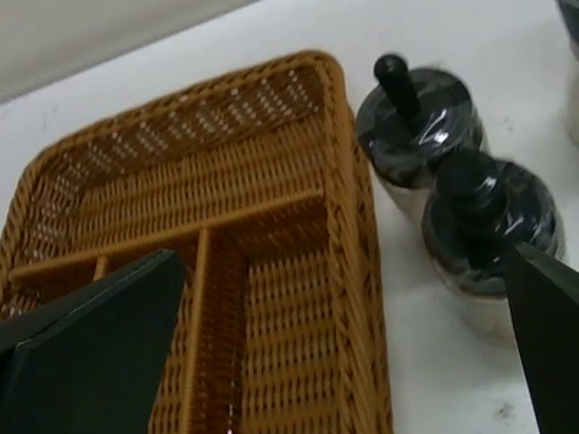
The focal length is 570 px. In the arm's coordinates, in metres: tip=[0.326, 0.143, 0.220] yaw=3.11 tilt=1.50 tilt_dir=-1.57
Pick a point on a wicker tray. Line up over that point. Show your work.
Wicker tray: pixel (237, 173)
Going straight down, the gripper lands at: (498, 422)
Gap right in the image ~ -0.173 m
Gap up in the image ~ 0.198 m
Image right, in the arm's axes = (cos(yaw), sin(yaw)) = (cos(3.11), sin(3.11)) = (-1.000, 0.032)
Image up, in the arm's axes = (-sin(yaw), cos(yaw)) = (-0.032, -1.000)
Move = gap right * image right + gap up * image up = -0.173 * (-1.000, 0.032) + 0.198 * (-0.032, -1.000) = (0.167, -0.204) m
New position = tip + move = (0.326, 0.143) + (0.167, -0.204) = (0.493, -0.061) m
Length of the move = sqrt(0.167**2 + (-0.204)**2) = 0.264 m
Lined up before the move (within 0.02 m)? 0.264 >= 0.02, so no
